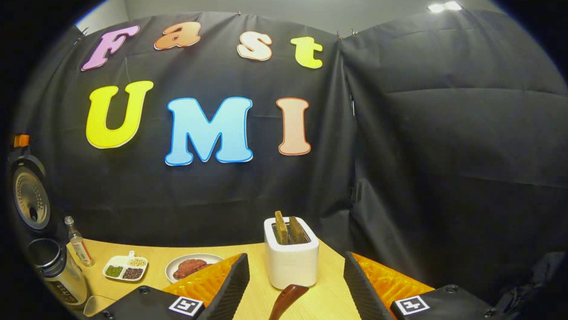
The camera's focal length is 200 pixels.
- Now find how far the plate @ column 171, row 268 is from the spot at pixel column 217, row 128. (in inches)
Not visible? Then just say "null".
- 23.9 in
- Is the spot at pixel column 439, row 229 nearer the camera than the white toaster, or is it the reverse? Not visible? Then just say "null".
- the white toaster
